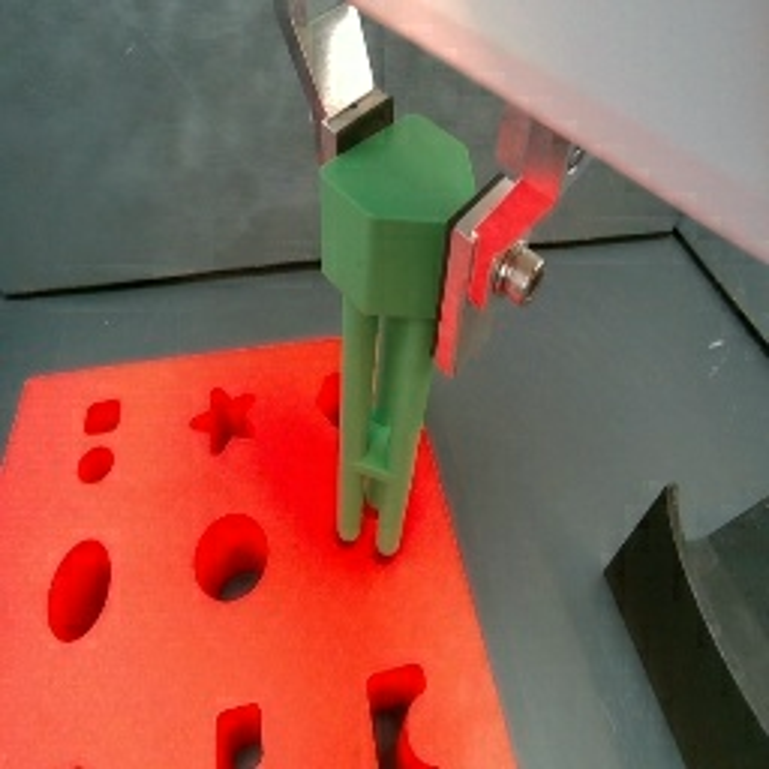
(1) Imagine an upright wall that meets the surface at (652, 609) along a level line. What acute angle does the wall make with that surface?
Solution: 0°
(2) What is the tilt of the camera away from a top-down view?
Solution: 42°
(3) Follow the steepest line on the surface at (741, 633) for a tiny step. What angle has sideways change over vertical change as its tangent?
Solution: 90°
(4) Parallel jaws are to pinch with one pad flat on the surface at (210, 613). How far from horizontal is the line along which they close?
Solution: 89°
